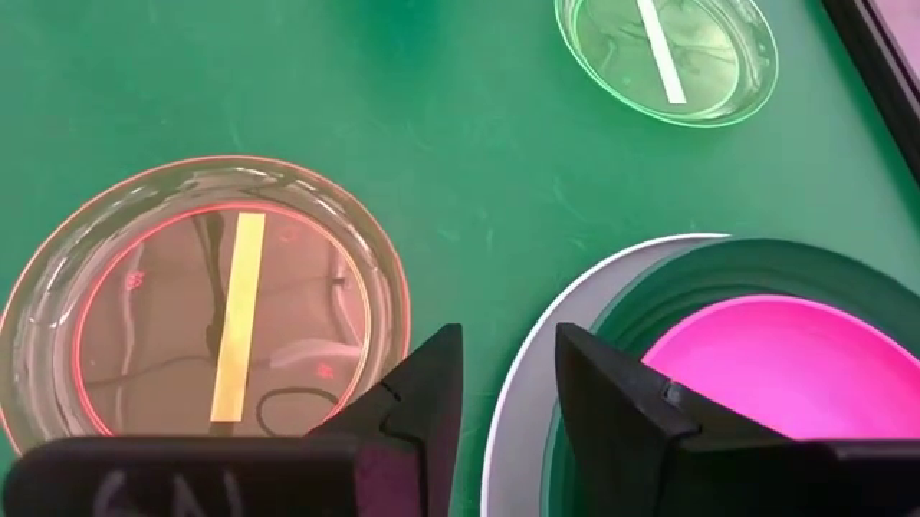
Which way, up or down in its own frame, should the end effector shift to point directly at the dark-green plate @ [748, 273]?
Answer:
Down.
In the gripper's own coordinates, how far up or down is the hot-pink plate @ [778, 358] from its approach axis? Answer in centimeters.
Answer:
Down by 6.3 cm.
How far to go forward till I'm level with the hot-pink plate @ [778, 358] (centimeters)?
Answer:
9.2 cm.
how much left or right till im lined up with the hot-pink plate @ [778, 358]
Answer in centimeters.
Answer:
Right by 13.6 cm.
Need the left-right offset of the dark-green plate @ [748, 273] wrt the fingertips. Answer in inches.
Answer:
Right by 4.9 in.
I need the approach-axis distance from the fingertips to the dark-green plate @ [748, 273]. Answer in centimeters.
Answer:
10.8 cm.
